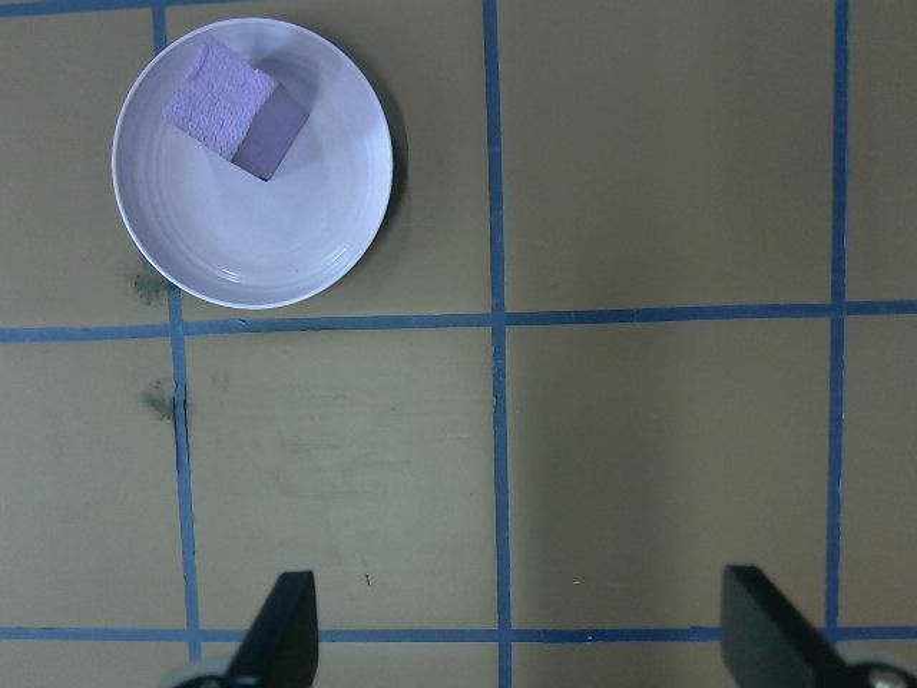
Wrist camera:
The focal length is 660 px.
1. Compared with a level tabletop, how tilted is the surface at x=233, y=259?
14°
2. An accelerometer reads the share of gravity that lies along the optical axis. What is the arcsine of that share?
84°
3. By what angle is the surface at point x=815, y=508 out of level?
0°
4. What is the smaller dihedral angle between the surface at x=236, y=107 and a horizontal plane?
2°
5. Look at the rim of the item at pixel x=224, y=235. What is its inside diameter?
187 millimeters
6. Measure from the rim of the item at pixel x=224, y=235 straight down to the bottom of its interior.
23 millimeters
